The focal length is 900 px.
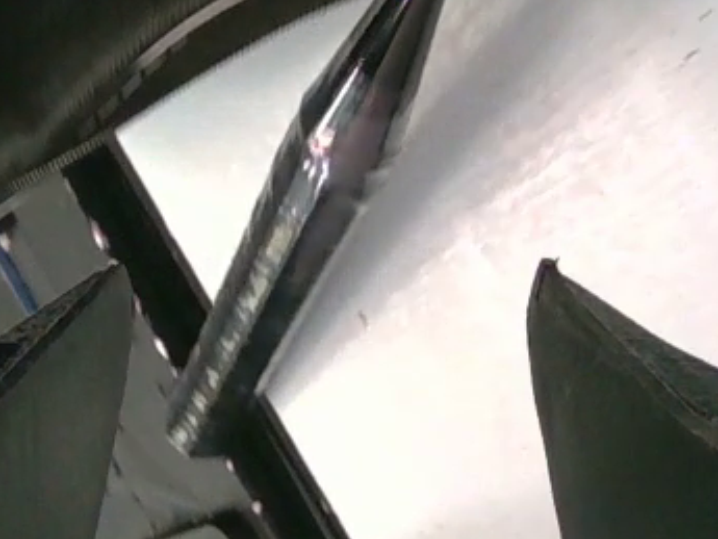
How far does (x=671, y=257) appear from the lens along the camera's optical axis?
21.7 cm

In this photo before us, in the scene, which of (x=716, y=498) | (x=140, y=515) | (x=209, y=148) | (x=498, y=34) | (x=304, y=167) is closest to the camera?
(x=716, y=498)

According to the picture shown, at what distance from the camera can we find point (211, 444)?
1.026 ft

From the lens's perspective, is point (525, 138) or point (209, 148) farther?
point (209, 148)

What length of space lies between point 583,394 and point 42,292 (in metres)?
0.29

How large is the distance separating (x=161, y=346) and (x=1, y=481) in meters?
0.24

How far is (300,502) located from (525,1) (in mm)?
196

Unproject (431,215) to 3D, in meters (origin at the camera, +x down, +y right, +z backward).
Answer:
(-0.015, 0.020, -0.249)

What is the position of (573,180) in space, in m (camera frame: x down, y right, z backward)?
(-0.023, 0.053, -0.223)

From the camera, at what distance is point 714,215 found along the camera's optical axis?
0.21 meters

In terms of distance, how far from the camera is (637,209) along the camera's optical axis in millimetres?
217

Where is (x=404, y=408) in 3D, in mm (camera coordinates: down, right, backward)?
(42, 14, -280)

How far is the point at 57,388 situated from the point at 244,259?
132mm

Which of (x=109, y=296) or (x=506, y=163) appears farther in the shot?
(x=506, y=163)

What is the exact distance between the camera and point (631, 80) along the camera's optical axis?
0.676 feet

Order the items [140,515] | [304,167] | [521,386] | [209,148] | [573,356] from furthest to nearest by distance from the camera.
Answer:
[140,515] > [209,148] > [521,386] > [304,167] > [573,356]

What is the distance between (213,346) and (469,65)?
115 millimetres

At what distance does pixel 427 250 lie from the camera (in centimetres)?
25.4

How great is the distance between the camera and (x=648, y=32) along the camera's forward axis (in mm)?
200

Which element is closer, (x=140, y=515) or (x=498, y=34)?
(x=498, y=34)

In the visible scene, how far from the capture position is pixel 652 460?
0.10 m

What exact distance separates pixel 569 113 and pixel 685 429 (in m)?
0.14

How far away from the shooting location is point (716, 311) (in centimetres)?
21.6
